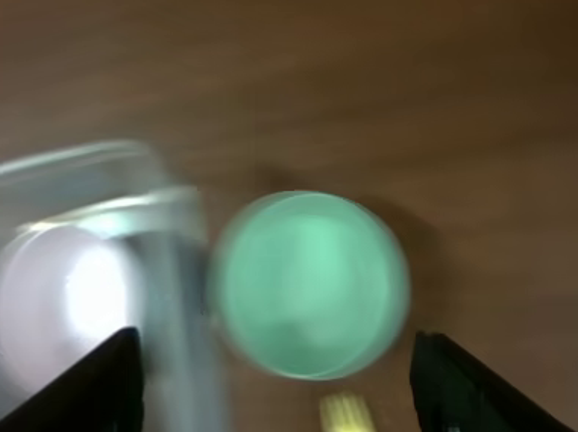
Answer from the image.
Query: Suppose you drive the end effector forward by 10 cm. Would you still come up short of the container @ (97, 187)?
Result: yep
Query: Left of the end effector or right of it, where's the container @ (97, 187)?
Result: Left, that's it.
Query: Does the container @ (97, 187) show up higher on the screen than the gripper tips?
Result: Yep.
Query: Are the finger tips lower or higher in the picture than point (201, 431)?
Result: In the picture, the finger tips appear higher than point (201, 431).
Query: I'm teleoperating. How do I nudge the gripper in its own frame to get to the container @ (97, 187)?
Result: You'd move 14.8 cm left, 9.5 cm down and 26.2 cm forward.
